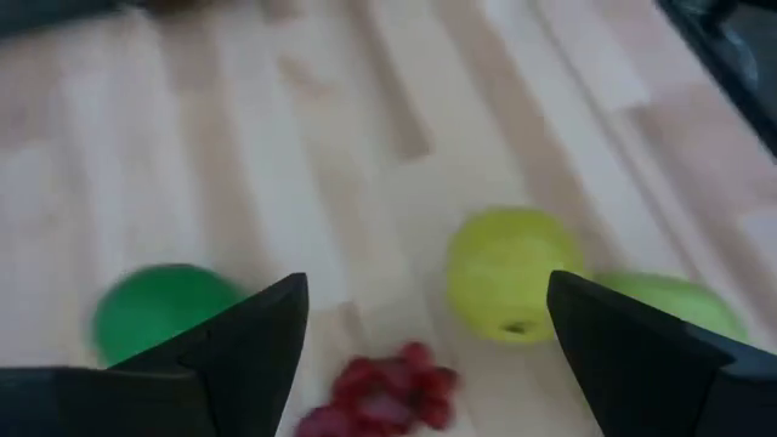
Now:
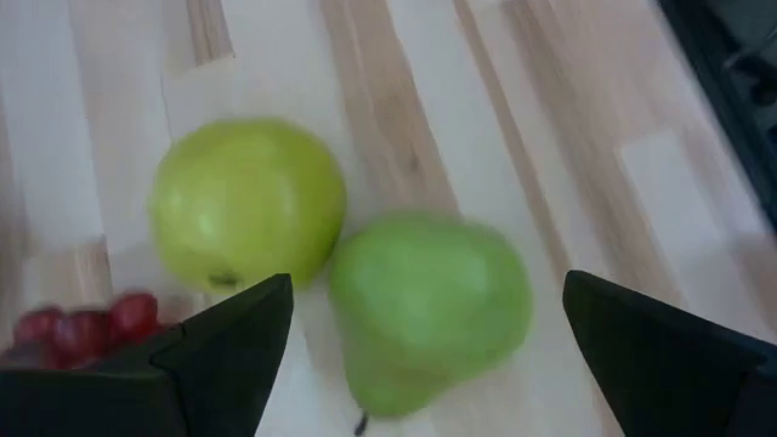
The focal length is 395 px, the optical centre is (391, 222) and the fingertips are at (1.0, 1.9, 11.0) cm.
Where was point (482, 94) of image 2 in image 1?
[630, 176]
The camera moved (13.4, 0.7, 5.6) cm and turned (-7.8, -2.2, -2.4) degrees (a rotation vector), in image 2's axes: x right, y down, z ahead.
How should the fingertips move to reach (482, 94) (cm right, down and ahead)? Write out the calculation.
Match in image 1: (630, 176)
Lens distortion: small
With the camera's turn undone = (630, 176) rotated by (7.8, 2.2, 2.4) degrees = (660, 129)
Shift in x = 660 − 482 = 178 px
Pixels from centre = 660 − 391 = 269 px
Depth = (focal length × move right − pixels from centre × move ahead) ÷ shift = (395 × 13.4 − 269 × 5.6) ÷ 178 = (5293 − 1506.4) ÷ 178 = 3786.6 ÷ 178 = 21.3 cm
Right of the camera = (x − centre x) × depth ÷ focal length = (482 − 391) × 21.3 ÷ 395 = 4.9 cm
Down from the camera = (y − centre y) × depth ÷ focal length = (94 − 222) × 21.3 ÷ 395 = -6.9 cm
Offset = (right, down, depth) − fingertips = (4.9, -6.9, 21.3) − (1.0, 1.9, 11.0) = (3.9, -8.8, 10.3) cm
Would closing now pinch that exact spot? no
